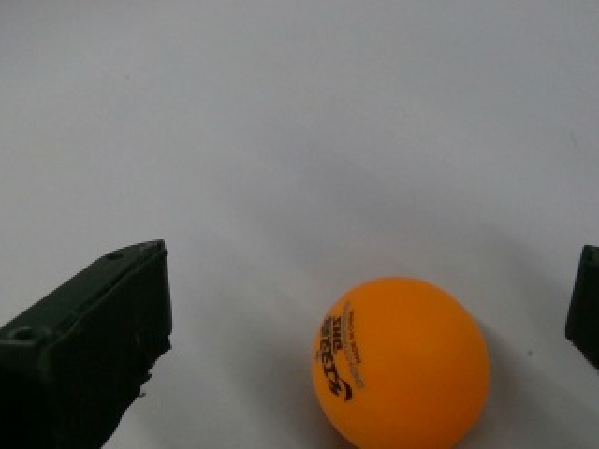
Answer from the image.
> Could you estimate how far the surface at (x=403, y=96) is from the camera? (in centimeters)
Around 16.2 centimeters.
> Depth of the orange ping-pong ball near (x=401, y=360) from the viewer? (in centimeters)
It's about 7.8 centimeters away.
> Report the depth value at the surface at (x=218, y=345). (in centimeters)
It's 11.9 centimeters away.
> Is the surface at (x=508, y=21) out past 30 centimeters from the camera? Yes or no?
No
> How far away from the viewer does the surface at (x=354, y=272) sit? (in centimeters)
Close to 12.6 centimeters.
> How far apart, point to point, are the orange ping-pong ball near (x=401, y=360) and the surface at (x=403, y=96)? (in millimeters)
They're about 117 millimeters apart.
